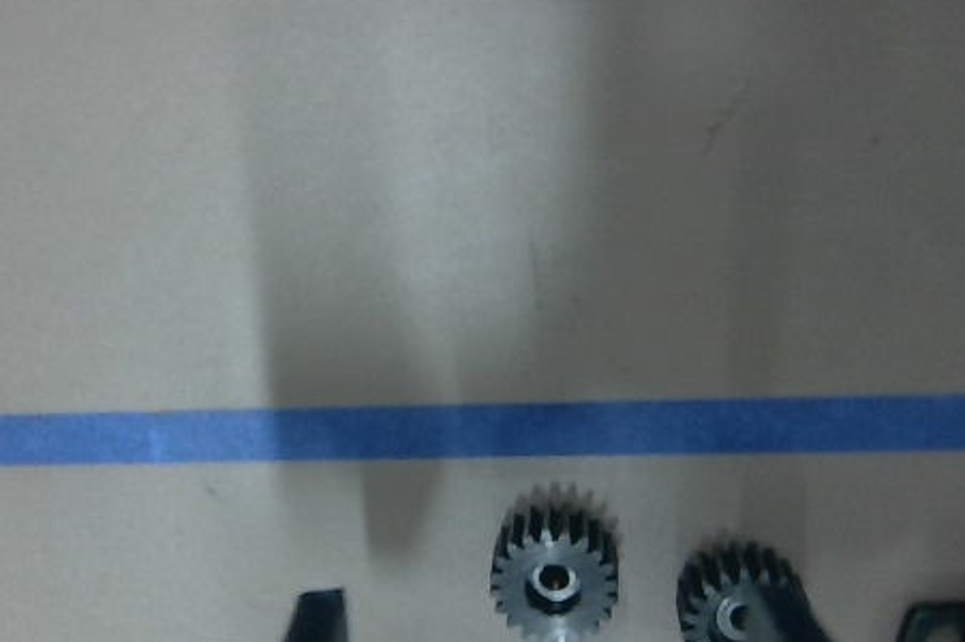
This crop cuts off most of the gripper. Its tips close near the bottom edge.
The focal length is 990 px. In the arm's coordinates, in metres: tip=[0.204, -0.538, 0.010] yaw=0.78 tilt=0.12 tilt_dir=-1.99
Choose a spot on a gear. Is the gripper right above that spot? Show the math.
Gear: at (715, 576)
Spot straight below the gripper: (547, 605)
Gap right in the image ≈ 0.028 m
Gap up in the image ≈ 0.004 m
Image right, in the arm's axes = (cos(yaw), sin(yaw)) = (cos(0.78), sin(0.78)) = (0.711, 0.703)
Image up, in the arm's axes = (-sin(yaw), cos(yaw)) = (-0.703, 0.711)
Move = gap right * image right + gap up * image up = 0.028 * (0.711, 0.703) + 0.004 * (-0.703, 0.711) = (0.017, 0.023) m
Target = tip + move = (0.204, -0.538) + (0.017, 0.023) = (0.221, -0.515) m
Length of the move = sqrt(0.017^2 + 0.023^2) = 0.029 m
Lined up (within 0.02 m)? 0.029 >= 0.02, so no
